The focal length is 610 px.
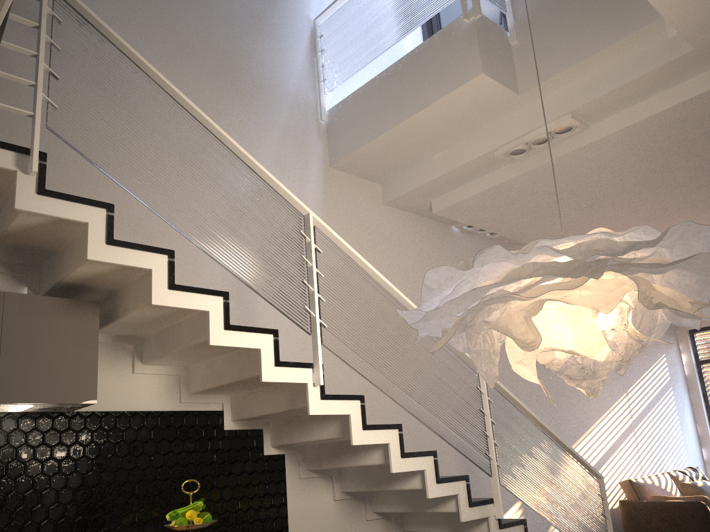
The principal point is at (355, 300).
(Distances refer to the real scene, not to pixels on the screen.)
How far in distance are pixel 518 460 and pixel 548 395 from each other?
104 inches

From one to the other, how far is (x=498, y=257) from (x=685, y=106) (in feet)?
10.2

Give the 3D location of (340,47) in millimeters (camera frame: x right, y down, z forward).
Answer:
(-119, -2117, 5146)

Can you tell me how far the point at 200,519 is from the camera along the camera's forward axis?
3.19 metres

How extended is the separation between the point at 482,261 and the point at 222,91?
342cm

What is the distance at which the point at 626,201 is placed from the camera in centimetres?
557

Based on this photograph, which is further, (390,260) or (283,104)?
(390,260)

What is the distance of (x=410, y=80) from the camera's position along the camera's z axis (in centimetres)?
456

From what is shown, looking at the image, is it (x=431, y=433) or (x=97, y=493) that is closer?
(x=97, y=493)

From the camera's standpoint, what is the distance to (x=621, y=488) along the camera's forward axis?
284 inches

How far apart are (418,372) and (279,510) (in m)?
1.29

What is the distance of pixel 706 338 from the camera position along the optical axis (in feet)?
31.0

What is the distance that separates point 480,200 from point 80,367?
352 cm

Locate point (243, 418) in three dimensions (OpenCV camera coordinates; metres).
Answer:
(-0.70, 0.74, 3.83)

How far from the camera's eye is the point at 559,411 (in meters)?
6.70

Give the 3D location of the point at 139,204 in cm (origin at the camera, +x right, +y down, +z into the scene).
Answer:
(-137, -61, 389)

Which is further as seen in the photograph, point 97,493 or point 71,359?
point 97,493

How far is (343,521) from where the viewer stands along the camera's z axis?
4.37 meters

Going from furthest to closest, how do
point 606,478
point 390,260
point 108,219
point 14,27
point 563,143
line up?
point 606,478, point 390,260, point 563,143, point 14,27, point 108,219

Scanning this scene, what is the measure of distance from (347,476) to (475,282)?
268 centimetres

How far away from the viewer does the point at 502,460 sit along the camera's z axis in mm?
4222

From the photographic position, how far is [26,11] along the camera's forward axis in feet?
12.1

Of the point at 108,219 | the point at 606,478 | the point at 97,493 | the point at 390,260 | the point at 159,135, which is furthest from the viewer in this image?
the point at 606,478
